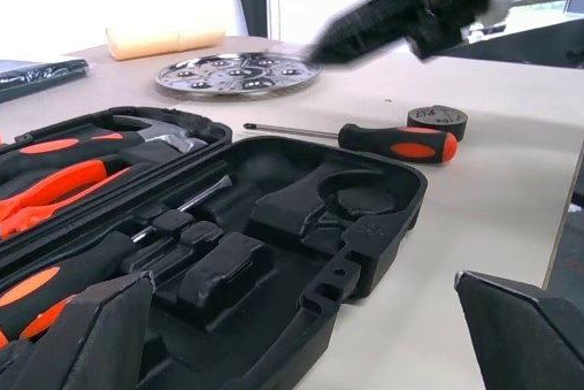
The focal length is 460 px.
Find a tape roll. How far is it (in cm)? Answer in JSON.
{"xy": [438, 117], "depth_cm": 38.9}
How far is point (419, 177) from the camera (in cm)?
26.2
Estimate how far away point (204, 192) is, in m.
0.28
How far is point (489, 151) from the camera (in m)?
0.36
